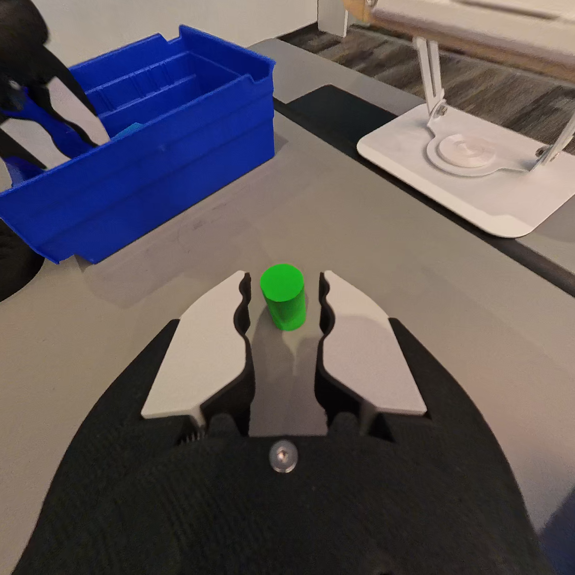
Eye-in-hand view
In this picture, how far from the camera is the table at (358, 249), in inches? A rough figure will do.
around 10 in
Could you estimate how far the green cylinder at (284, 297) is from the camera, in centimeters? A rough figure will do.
around 16 cm
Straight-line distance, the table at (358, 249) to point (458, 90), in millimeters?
around 2345 mm
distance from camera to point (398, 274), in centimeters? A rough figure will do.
around 23 cm
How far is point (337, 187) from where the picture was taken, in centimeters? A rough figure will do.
around 30 cm
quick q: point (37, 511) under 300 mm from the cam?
yes
